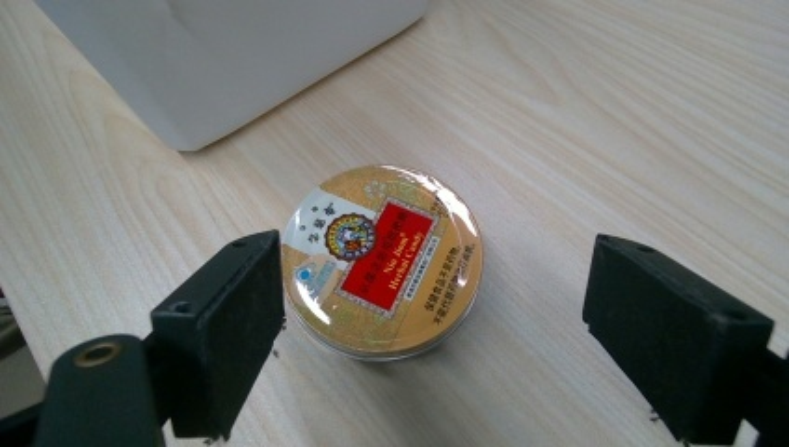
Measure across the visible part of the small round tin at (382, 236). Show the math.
Actual size ≈ 6.9 cm
Endpoints: (382, 166), (382, 358)
Size in pixels = 358 - 166 = 192 px
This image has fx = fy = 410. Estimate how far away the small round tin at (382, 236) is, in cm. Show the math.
Depth = focal length * actual size / size in pixels = 410 * 6.9 / 192 = 14.7 cm
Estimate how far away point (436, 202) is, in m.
0.147
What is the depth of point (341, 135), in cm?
19.4
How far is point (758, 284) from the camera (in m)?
0.157
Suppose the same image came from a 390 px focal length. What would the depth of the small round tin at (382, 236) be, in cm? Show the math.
Depth = focal length * actual size / size in pixels = 390 * 6.9 / 192 = 14.0 cm
